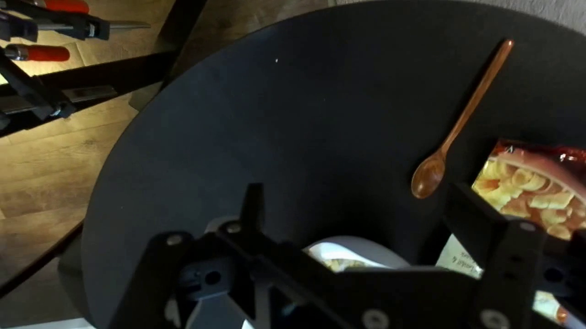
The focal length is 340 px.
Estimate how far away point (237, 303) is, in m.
0.11
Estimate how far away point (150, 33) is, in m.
1.18
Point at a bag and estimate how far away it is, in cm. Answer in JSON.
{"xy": [533, 185], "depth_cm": 44.7}
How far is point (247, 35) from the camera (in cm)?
43.6
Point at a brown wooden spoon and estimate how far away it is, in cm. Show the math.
Position in the image: (464, 116)
Edges: (416, 197), (500, 43)
Size in pixels = sqrt((500 - 416)**2 + (197 - 43)**2) = 175 px
True size ~ 22.5 cm
Depth = focal length * true size / size in pixels = 340 * 22.5 / 175 = 43.7 cm
